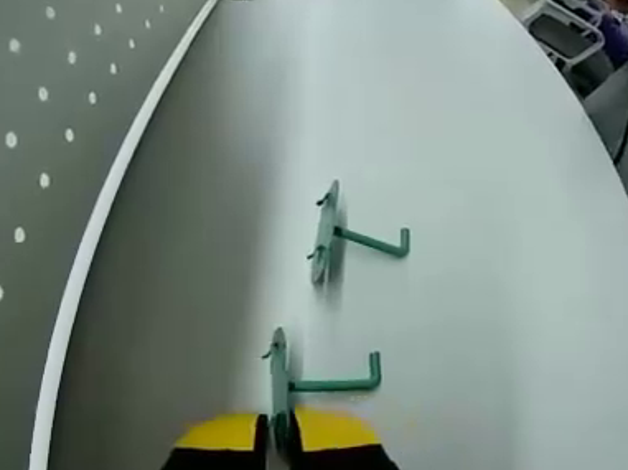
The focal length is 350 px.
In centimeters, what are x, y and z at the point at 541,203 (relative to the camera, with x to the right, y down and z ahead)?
(13.7, -2.0, 17.5)

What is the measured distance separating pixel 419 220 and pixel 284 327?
8.2 cm

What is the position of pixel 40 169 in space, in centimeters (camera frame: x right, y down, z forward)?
(-10.8, -2.8, 10.6)

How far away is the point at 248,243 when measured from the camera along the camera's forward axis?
0.507 ft

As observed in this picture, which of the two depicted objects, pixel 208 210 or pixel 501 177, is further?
pixel 501 177

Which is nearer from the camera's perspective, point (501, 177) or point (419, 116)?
point (501, 177)

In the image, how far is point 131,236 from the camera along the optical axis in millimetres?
153

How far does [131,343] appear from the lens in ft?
0.420

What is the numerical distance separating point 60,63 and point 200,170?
9.2 cm

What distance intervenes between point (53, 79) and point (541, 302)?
0.245m

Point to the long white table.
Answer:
(434, 94)

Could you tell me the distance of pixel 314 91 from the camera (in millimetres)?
209

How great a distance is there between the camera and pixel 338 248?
0.155m

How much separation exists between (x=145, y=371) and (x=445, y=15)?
15.42 inches

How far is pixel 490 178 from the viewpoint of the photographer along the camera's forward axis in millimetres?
181

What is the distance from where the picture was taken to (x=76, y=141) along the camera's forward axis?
12.8 centimetres

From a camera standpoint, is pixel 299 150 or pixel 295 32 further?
pixel 295 32

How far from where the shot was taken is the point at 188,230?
15.7cm
